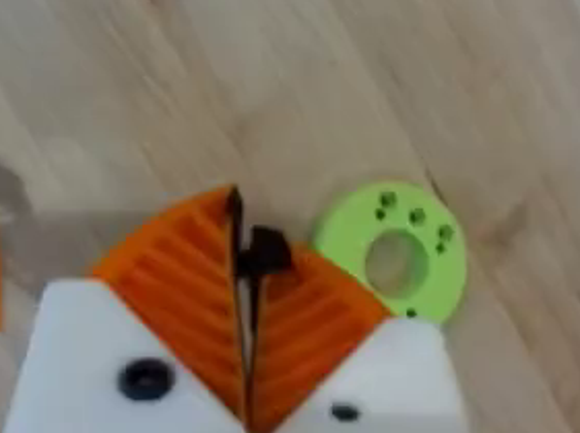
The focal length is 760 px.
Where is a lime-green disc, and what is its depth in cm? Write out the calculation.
Pixel: (387, 209)
Edges: (345, 199), (461, 292)
Apparent span = sqrt((461 - 345)^2 + (292 - 199)^2) = 149 px
Physical span: about 8.4 cm
Depth = focal length * physical span / apparent span = 760 * 8.4 / 149 = 42.8 cm
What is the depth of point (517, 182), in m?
0.450
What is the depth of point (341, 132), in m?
0.427
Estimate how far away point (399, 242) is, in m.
0.427
